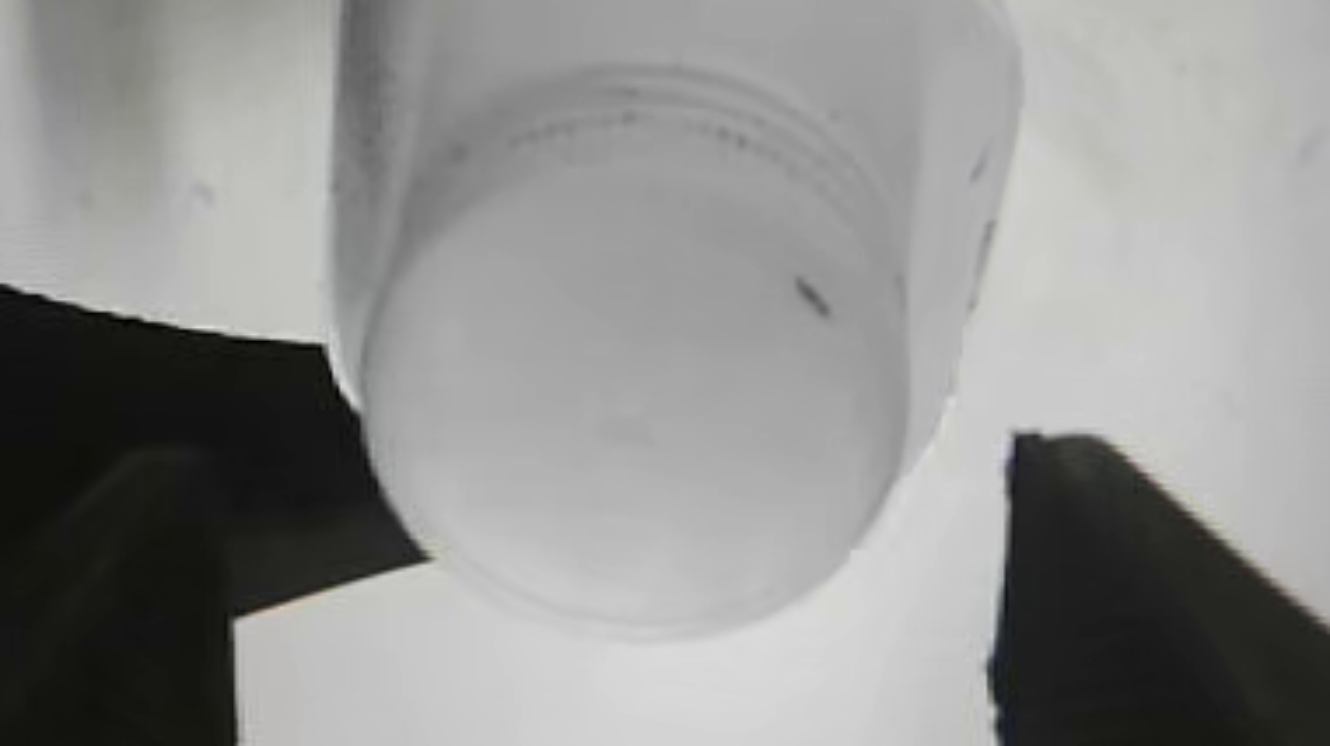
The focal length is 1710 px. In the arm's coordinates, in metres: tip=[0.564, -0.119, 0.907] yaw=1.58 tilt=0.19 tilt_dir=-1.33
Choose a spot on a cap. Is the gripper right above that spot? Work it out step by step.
Cap: pixel (631, 397)
Where the gripper would land: (626, 535)
Gap right in the picture ≈ 0.000 m
Gap up in the picture ≈ 0.012 m
Picture right, in the arm's axes = (cos(yaw), sin(yaw)) = (cos(1.58), sin(1.58)) = (-0.009, 1.000)
Picture up, in the arm's axes = (-sin(yaw), cos(yaw)) = (-1.000, -0.009)
Move = gap right * picture right + gap up * picture up = 0.000 * (-0.009, 1.000) + 0.012 * (-1.000, -0.009) = (-0.012, 0.000) m
New position = tip + move = (0.564, -0.119) + (-0.012, 0.000) = (0.552, -0.119) m
Length of the move = sqrt((-0.012)^2 + 0.000^2) = 0.012 m
Lined up (within 0.02 m)? 0.012 < 0.02, so yes
